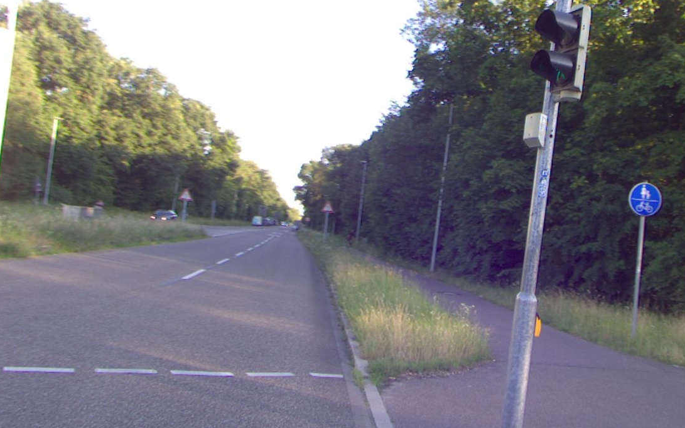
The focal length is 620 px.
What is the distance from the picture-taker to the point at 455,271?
26.4m

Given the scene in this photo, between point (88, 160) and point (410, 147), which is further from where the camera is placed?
point (88, 160)

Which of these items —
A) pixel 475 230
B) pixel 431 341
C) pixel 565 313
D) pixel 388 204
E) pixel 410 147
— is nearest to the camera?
pixel 431 341

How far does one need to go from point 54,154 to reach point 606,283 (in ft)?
203

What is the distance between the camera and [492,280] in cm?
2337

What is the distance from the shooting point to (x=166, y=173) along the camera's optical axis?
82457 millimetres

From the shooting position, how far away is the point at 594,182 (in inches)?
774

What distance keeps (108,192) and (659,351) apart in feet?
239

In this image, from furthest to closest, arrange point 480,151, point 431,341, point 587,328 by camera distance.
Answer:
point 480,151, point 587,328, point 431,341

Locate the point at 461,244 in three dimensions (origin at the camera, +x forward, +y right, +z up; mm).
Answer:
(24381, 4809, -1166)

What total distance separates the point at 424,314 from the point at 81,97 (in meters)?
80.6

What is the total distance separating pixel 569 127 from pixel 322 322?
16791mm

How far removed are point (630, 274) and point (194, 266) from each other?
13129mm

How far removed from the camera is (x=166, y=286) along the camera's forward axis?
42.2ft

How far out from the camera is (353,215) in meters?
67.7

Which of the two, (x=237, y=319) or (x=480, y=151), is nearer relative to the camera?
(x=237, y=319)

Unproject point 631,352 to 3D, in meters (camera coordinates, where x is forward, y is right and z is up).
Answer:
(10.17, 4.96, -2.28)

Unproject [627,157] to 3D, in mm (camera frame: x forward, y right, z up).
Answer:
(18195, 8681, 1657)

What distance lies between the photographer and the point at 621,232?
17.7 metres

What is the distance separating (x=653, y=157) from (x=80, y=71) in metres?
64.4

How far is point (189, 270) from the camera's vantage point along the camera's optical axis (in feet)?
55.0

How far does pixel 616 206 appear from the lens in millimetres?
18066

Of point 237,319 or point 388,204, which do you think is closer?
point 237,319
